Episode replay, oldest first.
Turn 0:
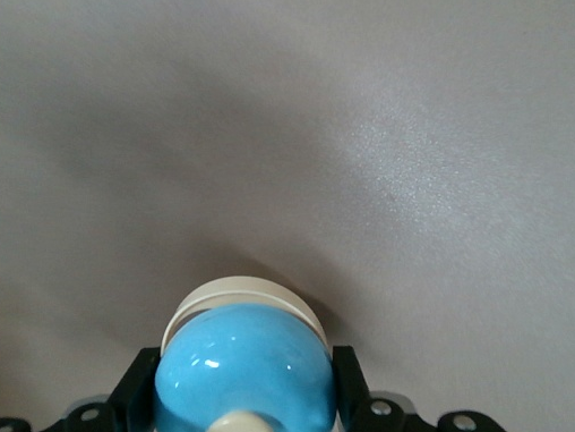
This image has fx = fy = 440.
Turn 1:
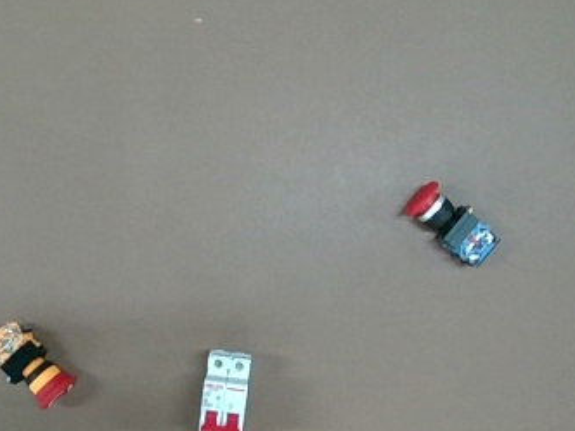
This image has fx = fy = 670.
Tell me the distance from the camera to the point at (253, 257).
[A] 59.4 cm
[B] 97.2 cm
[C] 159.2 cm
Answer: [A]
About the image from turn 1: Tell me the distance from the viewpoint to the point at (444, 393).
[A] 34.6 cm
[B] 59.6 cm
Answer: [B]
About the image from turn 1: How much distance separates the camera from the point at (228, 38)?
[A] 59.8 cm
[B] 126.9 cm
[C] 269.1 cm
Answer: [A]
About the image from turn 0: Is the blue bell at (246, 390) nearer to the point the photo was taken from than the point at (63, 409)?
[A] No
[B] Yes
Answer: [B]
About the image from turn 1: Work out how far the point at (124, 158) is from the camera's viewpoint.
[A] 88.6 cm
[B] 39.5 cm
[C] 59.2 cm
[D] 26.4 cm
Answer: [C]
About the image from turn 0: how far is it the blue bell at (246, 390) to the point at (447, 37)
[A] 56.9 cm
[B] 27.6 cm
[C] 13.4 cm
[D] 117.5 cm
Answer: [C]
